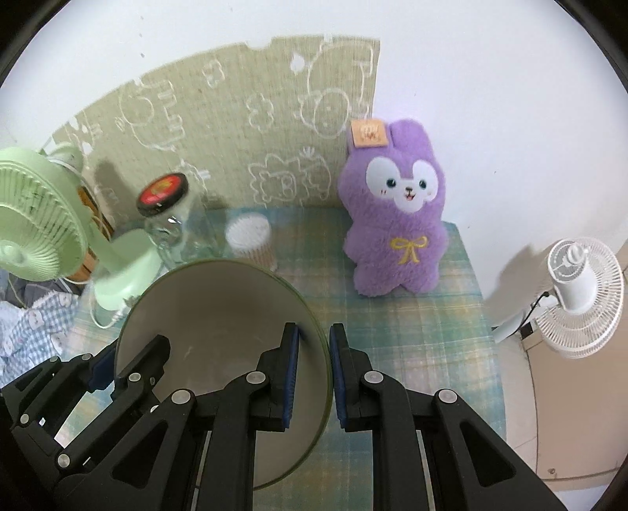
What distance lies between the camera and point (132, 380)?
0.086m

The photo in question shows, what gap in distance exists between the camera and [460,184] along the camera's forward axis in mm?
329

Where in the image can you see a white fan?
[581, 291]

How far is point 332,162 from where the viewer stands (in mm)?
324

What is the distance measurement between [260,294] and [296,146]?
24.8 centimetres

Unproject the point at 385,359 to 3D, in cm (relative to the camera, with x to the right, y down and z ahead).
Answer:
(8.4, 10.3, 25.5)

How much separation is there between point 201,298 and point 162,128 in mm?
296

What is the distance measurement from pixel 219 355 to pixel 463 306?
0.306m

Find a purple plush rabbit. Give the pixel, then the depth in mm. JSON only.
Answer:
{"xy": [397, 220], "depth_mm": 246}

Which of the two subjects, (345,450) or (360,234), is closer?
(345,450)

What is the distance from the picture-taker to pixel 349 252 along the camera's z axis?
0.968ft

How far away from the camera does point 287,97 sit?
24.5cm

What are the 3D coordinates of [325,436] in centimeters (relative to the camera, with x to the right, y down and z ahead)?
(1.4, 17.4, 20.8)

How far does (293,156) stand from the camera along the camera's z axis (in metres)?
0.317

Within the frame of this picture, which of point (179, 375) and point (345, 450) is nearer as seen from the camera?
point (179, 375)

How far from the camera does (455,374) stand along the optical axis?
23.5 cm

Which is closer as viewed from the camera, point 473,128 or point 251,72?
point 251,72

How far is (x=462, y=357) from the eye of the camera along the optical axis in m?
0.246

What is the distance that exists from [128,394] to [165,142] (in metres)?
0.354
